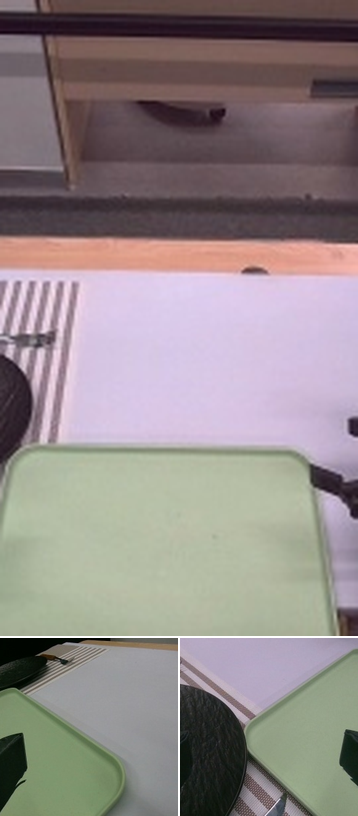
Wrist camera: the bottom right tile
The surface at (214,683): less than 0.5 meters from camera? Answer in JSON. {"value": true}
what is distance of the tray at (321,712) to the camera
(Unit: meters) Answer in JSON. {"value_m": 0.25}
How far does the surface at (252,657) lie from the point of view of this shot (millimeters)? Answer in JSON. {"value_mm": 322}
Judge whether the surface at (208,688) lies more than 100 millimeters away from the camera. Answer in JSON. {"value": true}
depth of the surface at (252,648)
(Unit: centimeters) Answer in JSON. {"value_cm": 35}
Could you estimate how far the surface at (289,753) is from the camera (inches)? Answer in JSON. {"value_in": 8}
